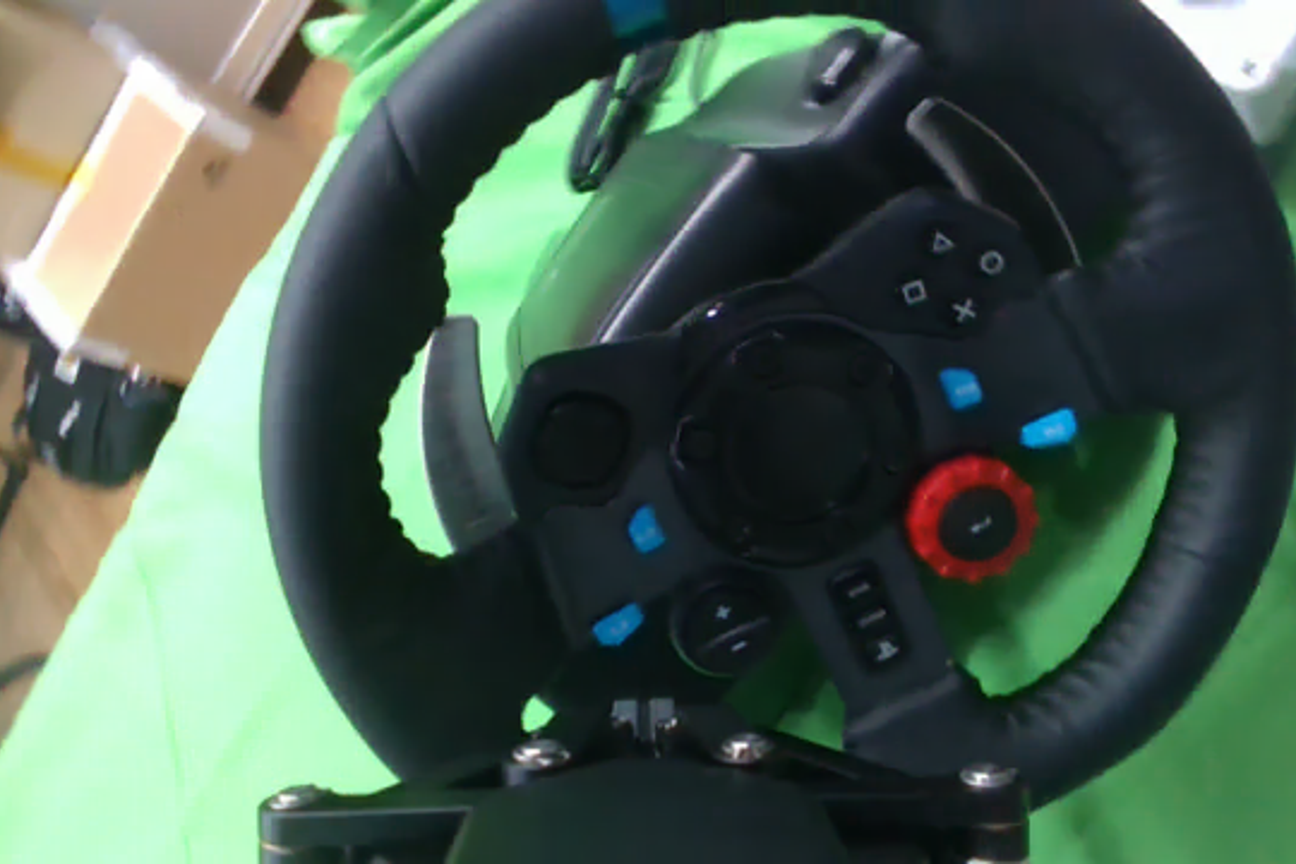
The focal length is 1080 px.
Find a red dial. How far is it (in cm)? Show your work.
Location: (973, 517)
Edges: (928, 563), (1016, 475)
Span in pixels = sqrt((1016 - 928)^2 + (563 - 475)^2) = 124 px
Actual span: about 3.5 cm
Distance = focal length * actual span / span in pixels = 1080 * 3.5 / 124 = 30.5 cm
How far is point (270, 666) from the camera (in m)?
0.613
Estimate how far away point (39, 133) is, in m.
1.682
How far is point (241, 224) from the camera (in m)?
1.779
